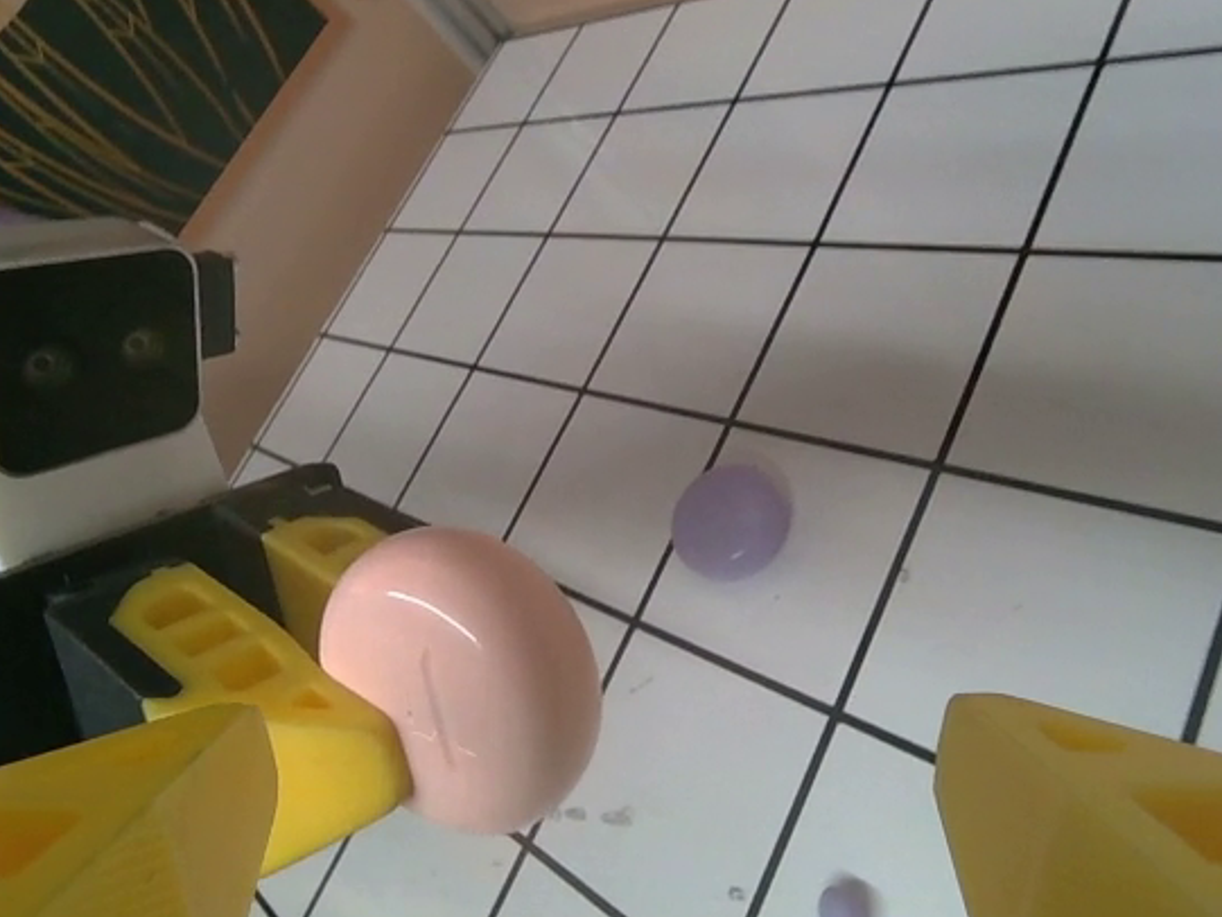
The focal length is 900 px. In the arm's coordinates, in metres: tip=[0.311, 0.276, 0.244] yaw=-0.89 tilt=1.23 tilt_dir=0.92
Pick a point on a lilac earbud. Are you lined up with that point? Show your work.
Lilac earbud: pixel (839, 909)
Spot straight below the gripper: below the picture
Error right in the picture ≈ -0.066 m
Error up in the picture ≈ 0.026 m
Picture right, in the arm's axes = (cos(yaw), sin(yaw)) = (cos(-0.89), sin(-0.89)) = (0.629, -0.777)
Picture up, in the arm's axes = (-sin(yaw), cos(yaw)) = (0.777, 0.629)
Move = error right * picture right + error up * picture up = -0.066 * (0.629, -0.777) + 0.026 * (0.777, 0.629) = (-0.021, 0.068) m
Goal = tip + move = (0.311, 0.276) + (-0.021, 0.068) = (0.290, 0.344) m
Length of the move = sqrt((-0.021)^2 + 0.068^2) = 0.071 m
Lined up (within 0.02 m)? 0.071 >= 0.02, so no
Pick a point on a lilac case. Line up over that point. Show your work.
Lilac case: pixel (732, 518)
Spot straight below the gripper: below the picture
Error right in the picture ≈ -0.073 m
Error up in the picture ≈ 0.165 m
Picture right, in the arm's axes = (cos(yaw), sin(yaw)) = (cos(-0.89), sin(-0.89)) = (0.629, -0.777)
Picture up, in the arm's axes = (-sin(yaw), cos(yaw)) = (0.777, 0.629)
Move = error right * picture right + error up * picture up = -0.073 * (0.629, -0.777) + 0.165 * (0.777, 0.629) = (0.082, 0.161) m
Goal = tip + move = (0.311, 0.276) + (0.082, 0.161) = (0.393, 0.437) m
Length of the move = sqrt(0.082^2 + 0.161^2) = 0.181 m
Lined up to begin with (within 0.02 m)? 0.181 >= 0.02, so no
